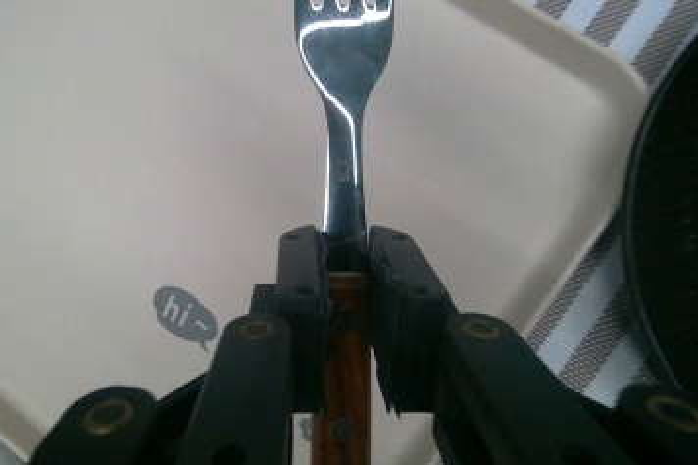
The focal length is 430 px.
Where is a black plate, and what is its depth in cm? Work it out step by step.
Pixel: (673, 183)
Edge pixels: (671, 69), (671, 377)
Size in the image = 377 − 69 = 308 px
Physical size ≈ 10.7 cm
Depth = focal length × physical size / size in the image = 430 × 10.7 / 308 = 14.9 cm
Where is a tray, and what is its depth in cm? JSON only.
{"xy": [108, 132], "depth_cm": 19.7}
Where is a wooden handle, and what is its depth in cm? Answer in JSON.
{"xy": [342, 424], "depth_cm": 8.6}
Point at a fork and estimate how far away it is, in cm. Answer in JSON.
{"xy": [342, 26], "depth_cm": 9.2}
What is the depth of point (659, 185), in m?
0.150
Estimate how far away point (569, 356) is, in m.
0.169
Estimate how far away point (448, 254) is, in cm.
17.5
